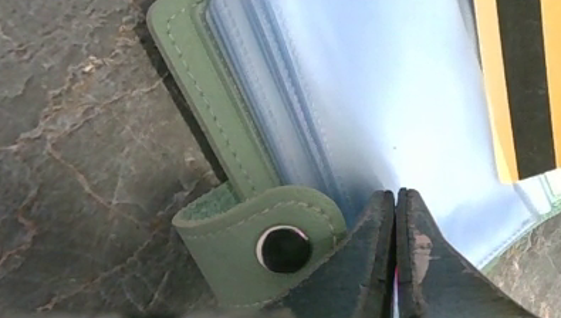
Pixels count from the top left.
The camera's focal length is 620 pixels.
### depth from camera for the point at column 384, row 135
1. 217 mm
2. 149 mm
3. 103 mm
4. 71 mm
2

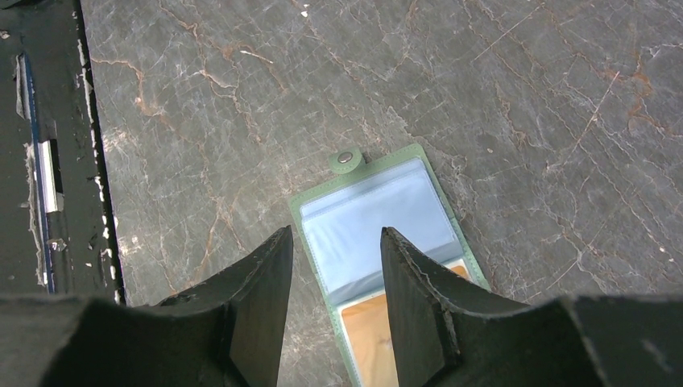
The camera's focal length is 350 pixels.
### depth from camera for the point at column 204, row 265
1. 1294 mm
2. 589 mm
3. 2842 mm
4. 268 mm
4

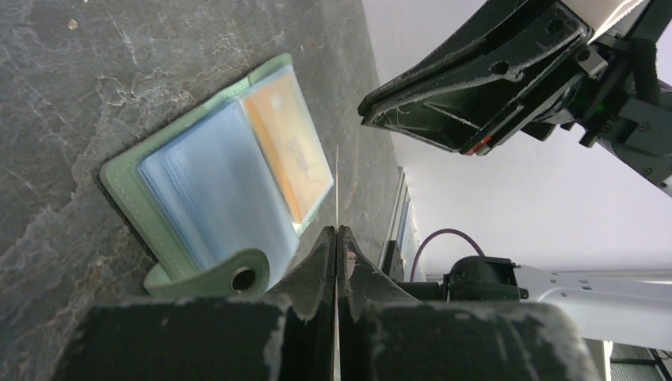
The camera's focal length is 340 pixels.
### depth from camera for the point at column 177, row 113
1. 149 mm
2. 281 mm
1

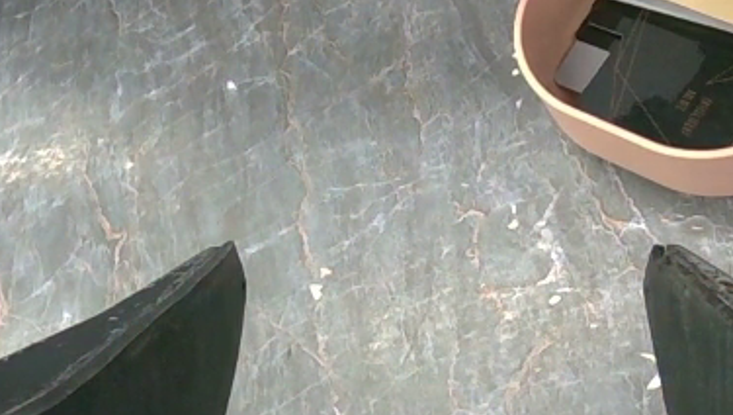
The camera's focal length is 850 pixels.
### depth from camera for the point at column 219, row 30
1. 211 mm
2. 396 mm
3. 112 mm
2

